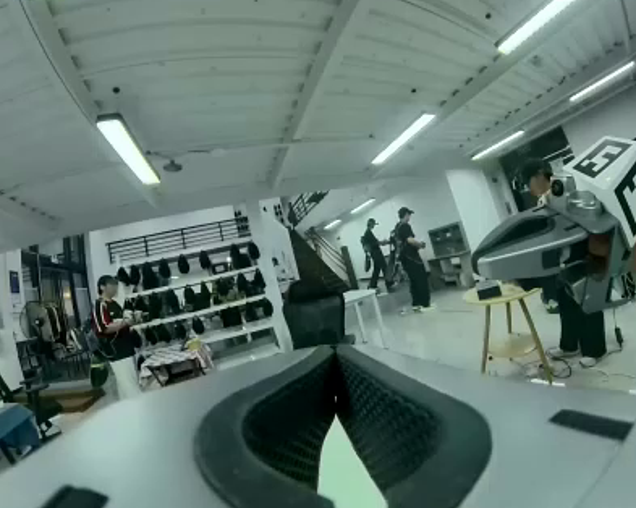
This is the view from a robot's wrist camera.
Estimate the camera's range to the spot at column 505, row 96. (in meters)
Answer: 2.751 m or so.
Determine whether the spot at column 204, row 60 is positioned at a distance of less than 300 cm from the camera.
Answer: Yes
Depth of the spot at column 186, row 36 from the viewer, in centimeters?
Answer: I'd estimate 116.7 cm.
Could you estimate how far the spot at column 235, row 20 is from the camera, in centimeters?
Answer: 116.9 cm, roughly.
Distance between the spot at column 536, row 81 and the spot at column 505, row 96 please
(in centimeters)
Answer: About 55.5 cm.
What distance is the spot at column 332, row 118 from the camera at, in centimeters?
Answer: It's 272.2 cm away.
